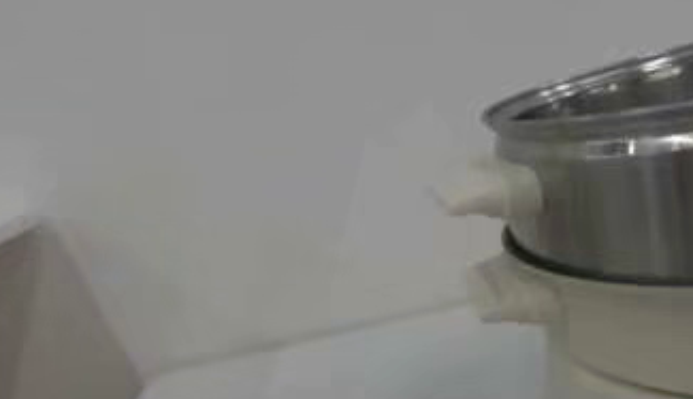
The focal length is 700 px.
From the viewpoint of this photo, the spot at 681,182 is 27.1 cm away.
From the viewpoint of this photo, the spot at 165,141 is 73.4 cm away.
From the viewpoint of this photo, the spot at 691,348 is 29.3 cm away.
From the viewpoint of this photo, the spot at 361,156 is 72.1 cm away.
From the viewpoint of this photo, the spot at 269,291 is 75.4 cm away.
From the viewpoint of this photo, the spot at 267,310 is 75.9 cm away.
